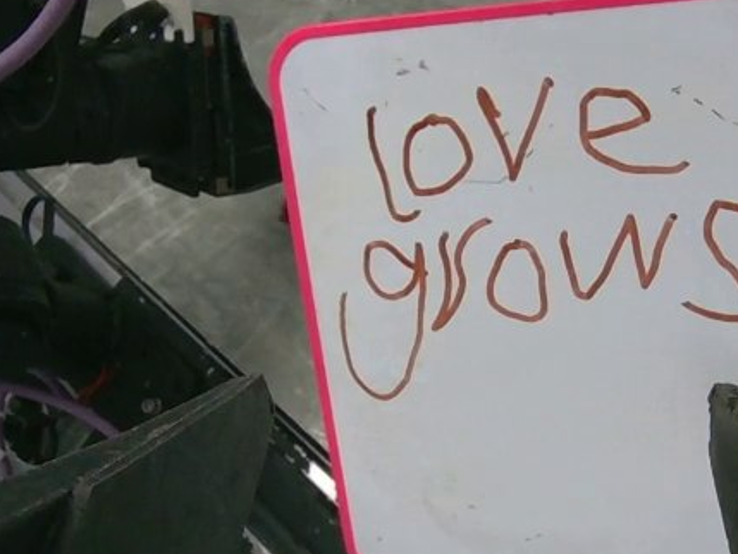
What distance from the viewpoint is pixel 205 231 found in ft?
1.936

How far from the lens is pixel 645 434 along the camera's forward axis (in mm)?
333

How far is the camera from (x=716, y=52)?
27.8 centimetres

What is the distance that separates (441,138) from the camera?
33.6cm

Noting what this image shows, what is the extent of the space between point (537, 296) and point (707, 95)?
0.114 meters

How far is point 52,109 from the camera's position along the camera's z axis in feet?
1.232

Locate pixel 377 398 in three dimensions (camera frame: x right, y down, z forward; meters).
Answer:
(0.006, 0.062, 0.388)

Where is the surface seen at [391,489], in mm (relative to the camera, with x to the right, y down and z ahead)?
(13, 114, 400)

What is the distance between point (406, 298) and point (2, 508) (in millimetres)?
282

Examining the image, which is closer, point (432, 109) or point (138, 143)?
point (432, 109)

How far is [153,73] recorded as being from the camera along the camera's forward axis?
0.412m

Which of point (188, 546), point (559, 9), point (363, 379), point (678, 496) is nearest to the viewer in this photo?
point (188, 546)

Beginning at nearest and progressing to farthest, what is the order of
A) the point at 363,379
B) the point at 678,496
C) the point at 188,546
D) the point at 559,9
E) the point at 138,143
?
1. the point at 188,546
2. the point at 559,9
3. the point at 678,496
4. the point at 363,379
5. the point at 138,143

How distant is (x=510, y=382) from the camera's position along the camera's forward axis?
0.354m

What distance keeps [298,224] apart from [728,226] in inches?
7.95

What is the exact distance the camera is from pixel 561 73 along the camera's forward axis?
0.306 meters

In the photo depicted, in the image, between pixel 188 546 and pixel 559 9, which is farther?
pixel 559 9

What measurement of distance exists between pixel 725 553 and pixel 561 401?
0.110m

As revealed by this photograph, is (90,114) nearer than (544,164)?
No

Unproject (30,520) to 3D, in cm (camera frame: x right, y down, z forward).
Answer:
(-3.5, 2.6, 8.6)

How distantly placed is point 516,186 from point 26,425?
0.435 metres

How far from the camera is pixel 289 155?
37.0 centimetres

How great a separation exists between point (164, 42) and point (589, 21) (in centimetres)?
22.6
